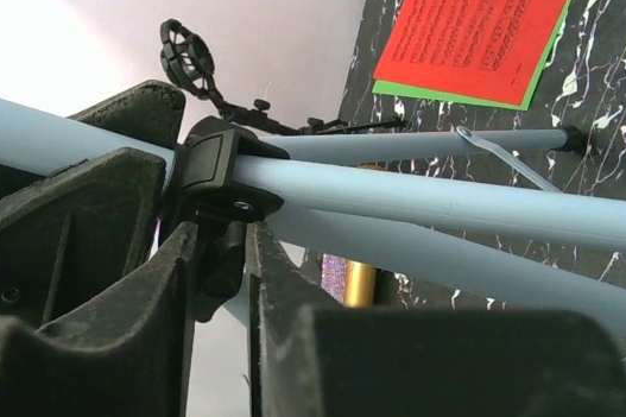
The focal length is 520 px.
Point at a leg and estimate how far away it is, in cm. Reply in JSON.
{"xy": [410, 250], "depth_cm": 18.4}
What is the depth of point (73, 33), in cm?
72.9
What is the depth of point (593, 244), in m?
0.13
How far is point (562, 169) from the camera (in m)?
0.38
